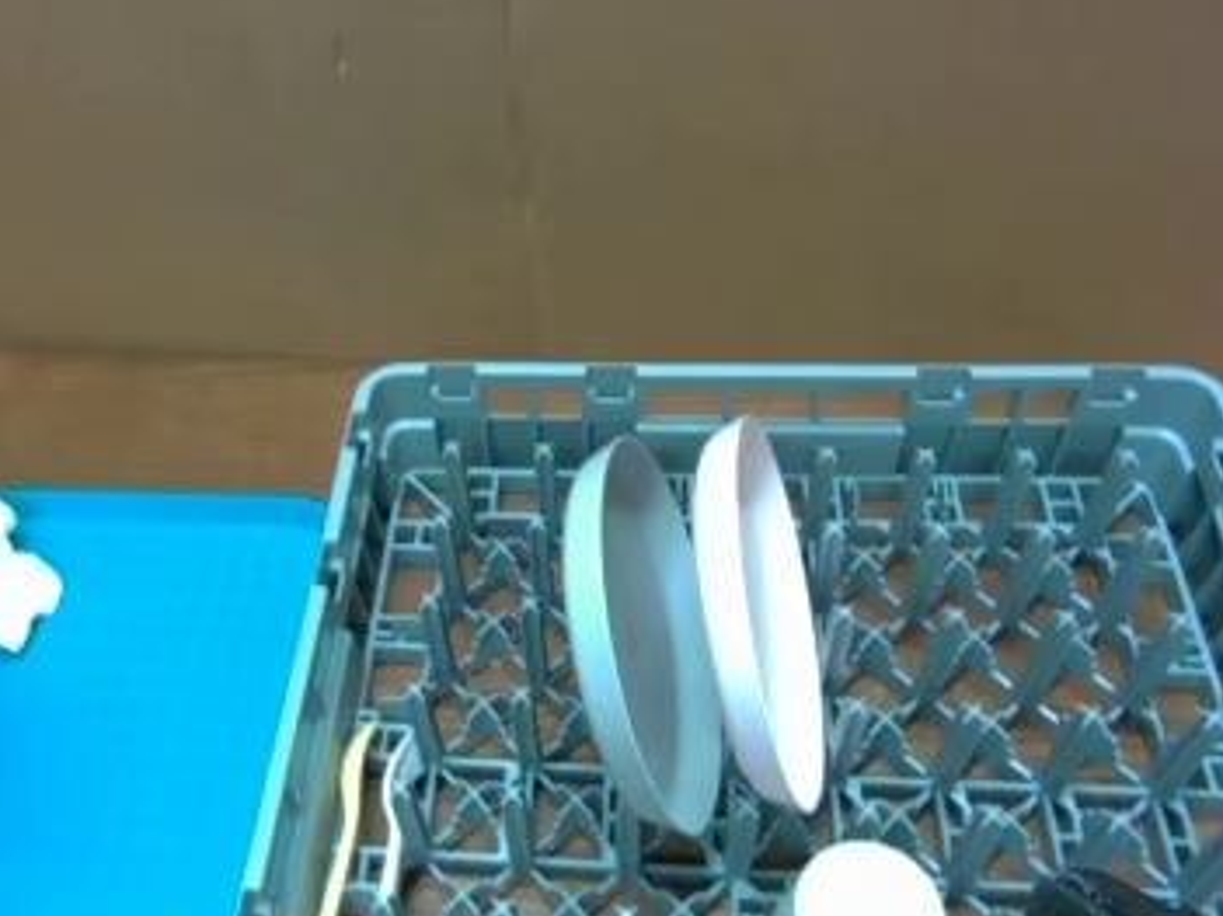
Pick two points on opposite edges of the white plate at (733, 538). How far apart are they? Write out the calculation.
Actual size ≈ 16.3 cm
Opposite edges: (724, 429), (793, 806)
Size in the image = √((793 - 724)² + (806 - 429)²) = 383 px
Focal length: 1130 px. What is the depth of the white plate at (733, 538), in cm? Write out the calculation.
Depth = focal length · actual size / size in the image = 1130 · 16.3 / 383 = 48.1 cm
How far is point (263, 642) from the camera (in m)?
0.684
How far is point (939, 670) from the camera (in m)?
0.601
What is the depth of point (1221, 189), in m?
0.630
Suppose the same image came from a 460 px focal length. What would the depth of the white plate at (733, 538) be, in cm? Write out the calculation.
Depth = focal length · actual size / size in the image = 460 · 16.3 / 383 = 19.6 cm
